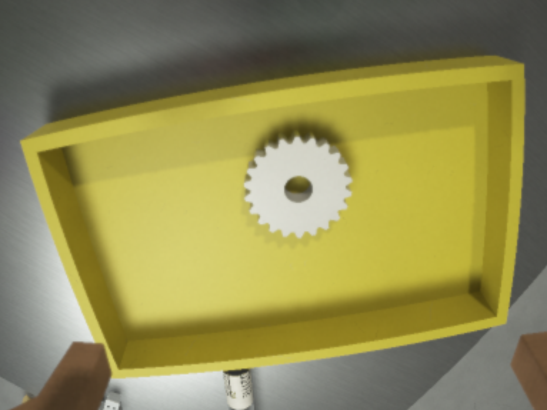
From the look of it, the gear @ (307, 202) is 0.190 meters from the camera.
The vector from the gear @ (307, 202) to the tray @ (259, 290) has a length of 0.053 meters.
As the crow flies, the battery @ (240, 402) to the spot at pixel (352, 137) is 0.146 meters.
Looking at the spot at pixel (392, 396) and the tray @ (259, 290), the camera sits closer to the tray @ (259, 290).
The distance from the spot at pixel (412, 112) to the spot at pixel (392, 396) is 0.164 meters.
In the depth comparison of the spot at pixel (412, 112) and the battery @ (240, 402), the closer one is the spot at pixel (412, 112).
The camera is separated from the spot at pixel (34, 259) by 0.212 meters.
